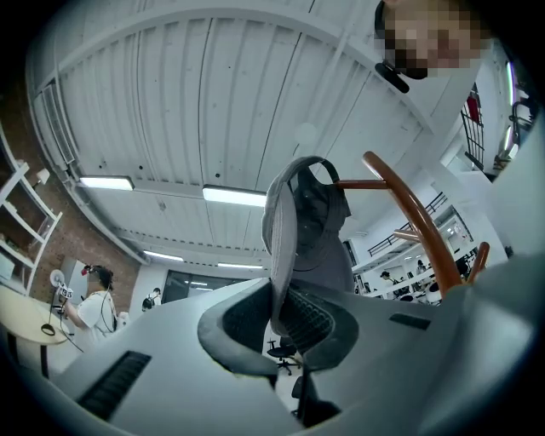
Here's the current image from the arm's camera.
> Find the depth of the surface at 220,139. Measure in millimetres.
1204 millimetres
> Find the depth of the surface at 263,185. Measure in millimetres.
1729 millimetres
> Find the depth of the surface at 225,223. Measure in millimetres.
2397 millimetres
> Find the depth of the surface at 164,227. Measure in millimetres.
2424 millimetres
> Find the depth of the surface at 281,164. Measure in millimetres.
1494 millimetres
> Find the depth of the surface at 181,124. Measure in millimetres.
1014 millimetres
